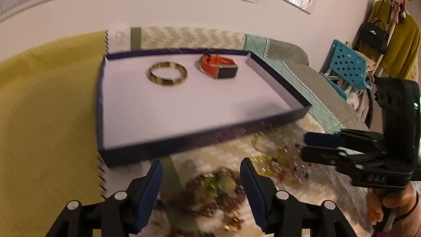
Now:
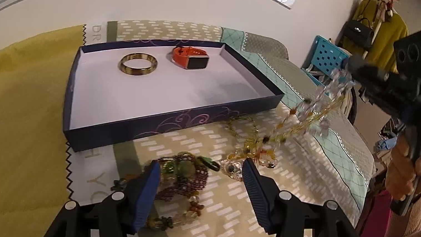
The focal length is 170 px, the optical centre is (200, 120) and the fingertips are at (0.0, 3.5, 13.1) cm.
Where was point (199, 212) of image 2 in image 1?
[239, 226]
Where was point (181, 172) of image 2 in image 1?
[222, 188]
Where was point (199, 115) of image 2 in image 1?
[236, 130]
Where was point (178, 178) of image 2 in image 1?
[219, 194]
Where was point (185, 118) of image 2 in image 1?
[223, 133]
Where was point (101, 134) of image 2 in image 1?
[139, 151]
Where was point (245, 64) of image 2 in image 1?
[273, 73]
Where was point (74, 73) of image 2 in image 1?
[101, 83]
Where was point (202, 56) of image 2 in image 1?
[232, 66]
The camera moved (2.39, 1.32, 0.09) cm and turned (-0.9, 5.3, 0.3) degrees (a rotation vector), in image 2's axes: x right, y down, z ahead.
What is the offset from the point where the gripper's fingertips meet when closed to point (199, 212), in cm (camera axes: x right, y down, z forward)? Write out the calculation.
Same point in image 1: (239, 226)
Lens distortion: too large to triangulate
Estimated depth ≈ 13.2 cm
Right of the camera ≈ -0.1 cm
Down from the camera ≈ 7.9 cm
From the fingertips = (right, down, depth) - fingertips = (-0.1, 7.9, 13.2) - (0.0, 3.5, 13.1) = (-0.1, 4.4, 0.1) cm
Would the fingertips close on that exact spot? no
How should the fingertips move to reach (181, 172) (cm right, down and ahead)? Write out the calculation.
Same point in image 1: (222, 188)
Lens distortion: too large to triangulate
Estimated depth ≈ 14.9 cm
Right of the camera = (x - centre x) · depth / focal length = (181 - 200) · 14.9 / 170 = -1.7 cm
Down from the camera = (y - centre y) · depth / focal length = (172 - 120) · 14.9 / 170 = 4.6 cm
From the fingertips = (right, down, depth) - fingertips = (-1.7, 4.6, 14.9) - (0.0, 3.5, 13.1) = (-1.7, 1.1, 1.8) cm
Would the fingertips close on that exact spot? maybe
